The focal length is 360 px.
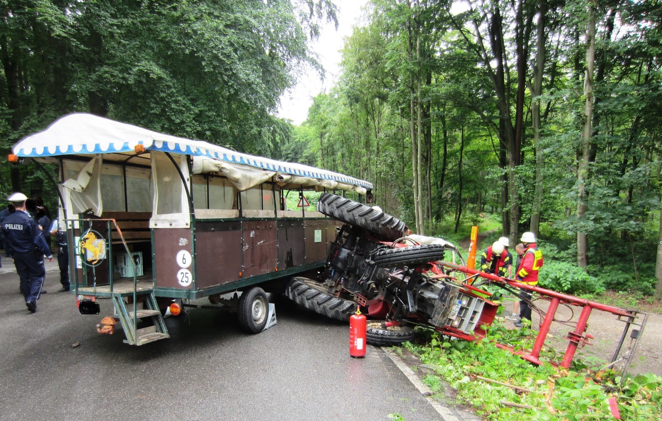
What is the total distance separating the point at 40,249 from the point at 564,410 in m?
8.53

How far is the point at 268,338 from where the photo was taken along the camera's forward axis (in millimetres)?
5703

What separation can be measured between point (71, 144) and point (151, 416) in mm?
3364

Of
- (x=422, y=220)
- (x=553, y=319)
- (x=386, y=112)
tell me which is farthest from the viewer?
(x=386, y=112)

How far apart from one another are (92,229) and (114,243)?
0.55 m

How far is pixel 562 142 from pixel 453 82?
6739 mm

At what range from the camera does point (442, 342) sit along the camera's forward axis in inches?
216

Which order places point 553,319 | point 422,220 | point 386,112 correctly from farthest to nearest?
point 386,112 → point 422,220 → point 553,319

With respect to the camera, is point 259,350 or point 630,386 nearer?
point 630,386

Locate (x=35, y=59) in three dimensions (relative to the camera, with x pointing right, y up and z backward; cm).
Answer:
(-1127, 577, -1366)

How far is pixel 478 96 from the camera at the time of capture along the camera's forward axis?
647 inches

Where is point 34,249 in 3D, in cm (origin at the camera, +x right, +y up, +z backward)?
(-562, -74, -679)

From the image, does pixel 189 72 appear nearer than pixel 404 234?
No

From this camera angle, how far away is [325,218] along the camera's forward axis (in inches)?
352

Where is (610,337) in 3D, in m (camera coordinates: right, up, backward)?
(5.18, -2.35, -6.64)

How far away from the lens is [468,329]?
5117 mm

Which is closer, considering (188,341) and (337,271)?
(188,341)

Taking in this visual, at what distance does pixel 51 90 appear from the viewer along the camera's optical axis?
44.0ft

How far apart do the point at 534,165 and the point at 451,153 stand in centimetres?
1126

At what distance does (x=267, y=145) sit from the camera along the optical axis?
17375 mm

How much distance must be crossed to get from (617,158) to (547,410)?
31.9ft

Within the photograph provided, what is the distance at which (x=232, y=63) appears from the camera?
13000 mm

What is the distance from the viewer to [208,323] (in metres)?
6.49
